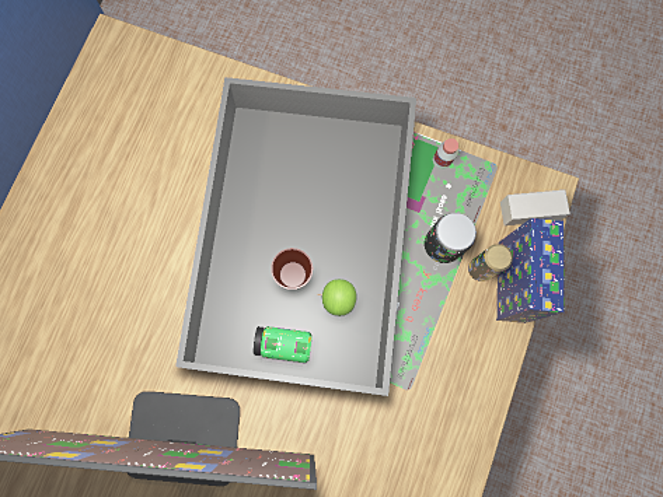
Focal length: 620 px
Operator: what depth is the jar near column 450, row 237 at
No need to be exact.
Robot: Roughly 4 ft.
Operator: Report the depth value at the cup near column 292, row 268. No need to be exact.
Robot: The camera is 4 ft from the cup near column 292, row 268.
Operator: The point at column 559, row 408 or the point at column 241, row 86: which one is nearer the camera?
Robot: The point at column 241, row 86, it seems.
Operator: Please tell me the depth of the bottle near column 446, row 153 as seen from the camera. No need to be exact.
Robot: 4 ft.
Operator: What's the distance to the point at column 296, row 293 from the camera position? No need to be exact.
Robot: Maybe 4 ft.
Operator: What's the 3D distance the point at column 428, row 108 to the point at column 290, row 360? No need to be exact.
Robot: It's about 4 ft.
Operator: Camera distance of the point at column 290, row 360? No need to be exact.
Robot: Roughly 4 ft.
